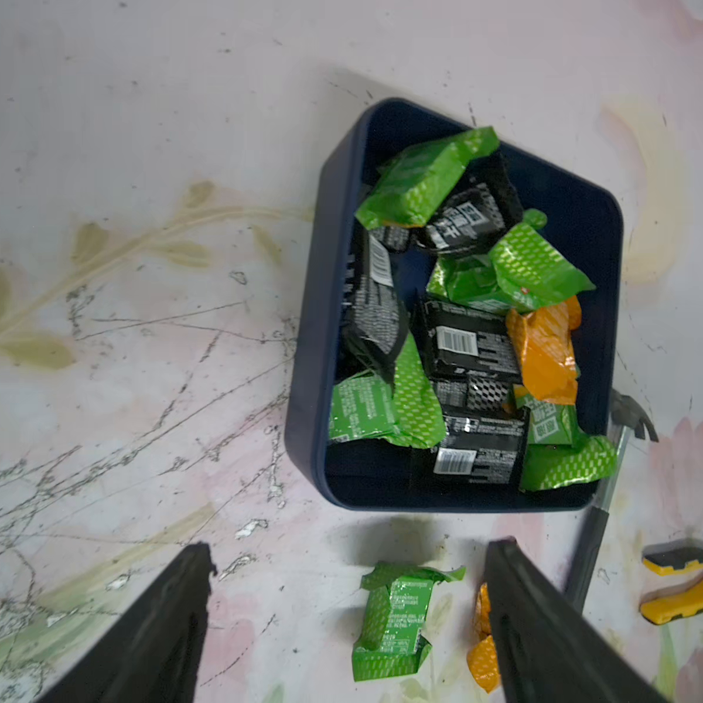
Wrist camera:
Q: Gripper needs to face the black packet located at (480, 211). What's the shift across and up/down?
A. 8 centimeters right / 5 centimeters up
B. 8 centimeters left / 5 centimeters down
C. 8 centimeters left / 5 centimeters up
D. 8 centimeters right / 5 centimeters down
A: A. 8 centimeters right / 5 centimeters up
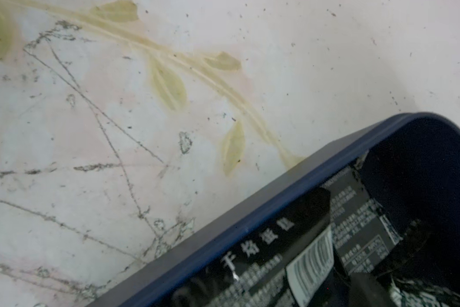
Q: Gripper needs to face the navy storage box located at (425, 175). What's the shift across and up/down?
A. 7 centimeters right / 1 centimeter up
B. 7 centimeters left / 1 centimeter up
A: A. 7 centimeters right / 1 centimeter up
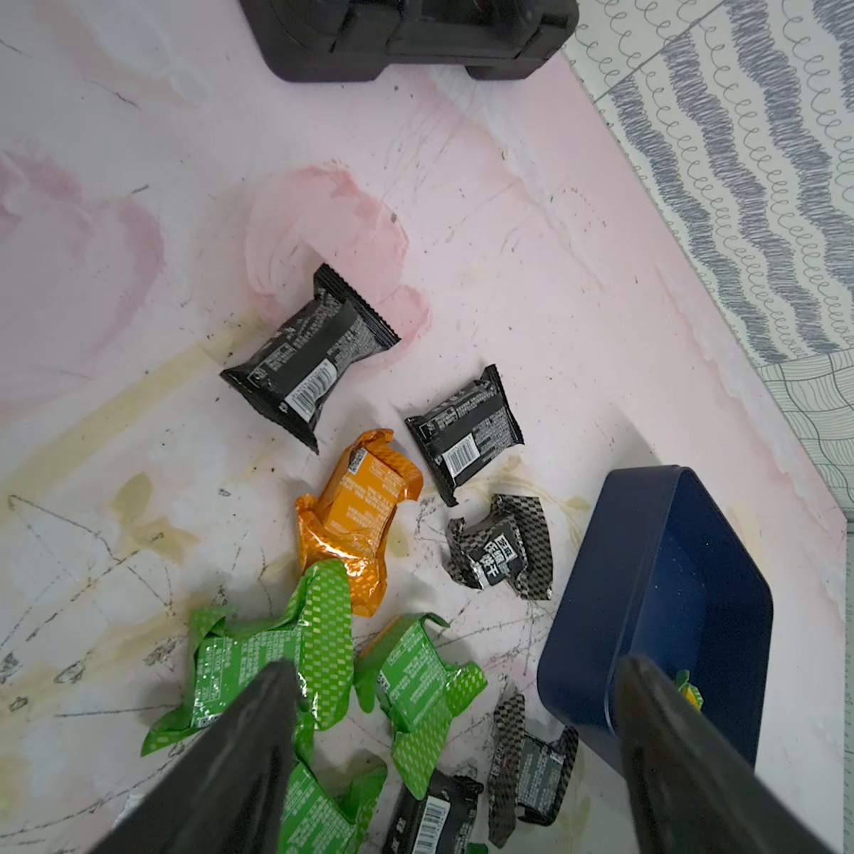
Q: Gripper needs to face the green packet located at (426, 692). What's the shift across and up/down?
A. 2 centimeters left / 14 centimeters down
B. 2 centimeters left / 14 centimeters up
A: A. 2 centimeters left / 14 centimeters down
